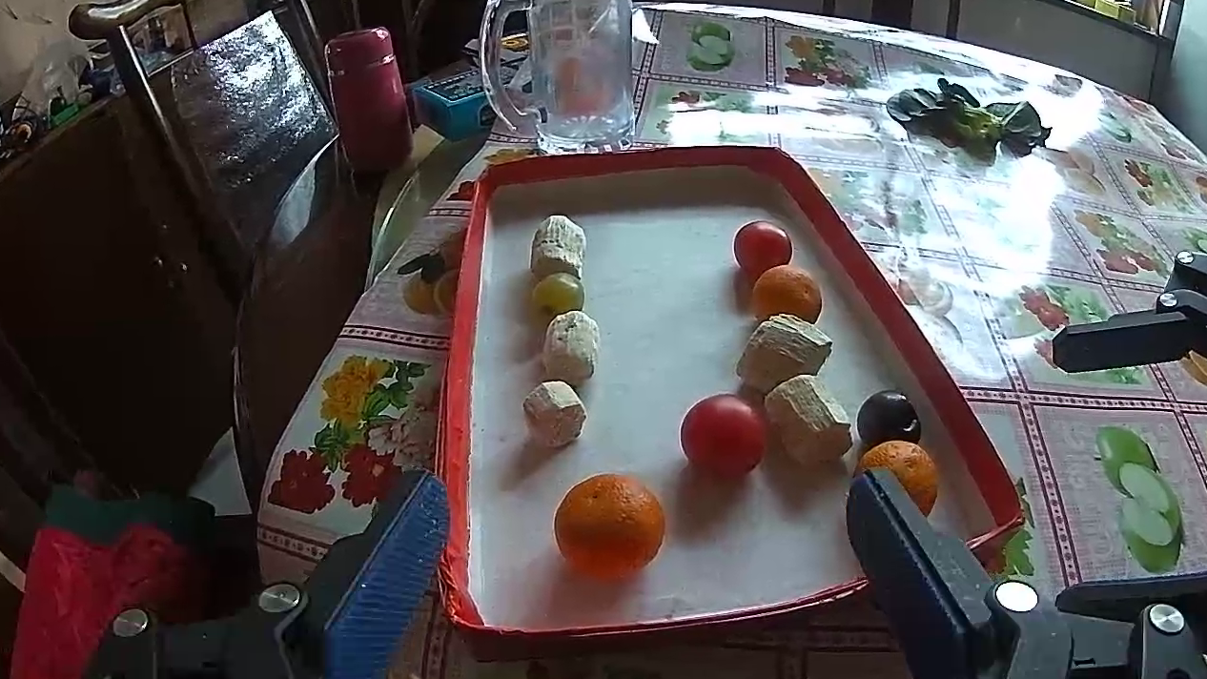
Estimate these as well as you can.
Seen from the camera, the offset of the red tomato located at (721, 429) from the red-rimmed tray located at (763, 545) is 1.6 cm left, 4.3 cm up and 1.0 cm forward.
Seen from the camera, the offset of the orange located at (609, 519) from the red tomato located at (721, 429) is 3.9 cm left, 2.3 cm down and 3.4 cm back.
